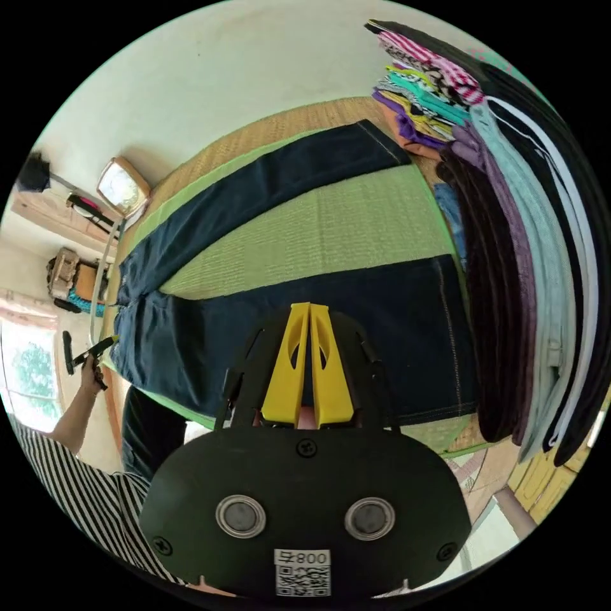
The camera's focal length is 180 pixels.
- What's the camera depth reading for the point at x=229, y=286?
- about 32.1 cm
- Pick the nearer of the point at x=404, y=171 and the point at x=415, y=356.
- the point at x=415, y=356
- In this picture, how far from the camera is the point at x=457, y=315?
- about 19.1 cm
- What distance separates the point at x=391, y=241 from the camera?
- about 25.0 cm
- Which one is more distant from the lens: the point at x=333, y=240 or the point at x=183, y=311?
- the point at x=183, y=311
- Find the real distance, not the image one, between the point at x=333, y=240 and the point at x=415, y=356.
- about 21.3 cm
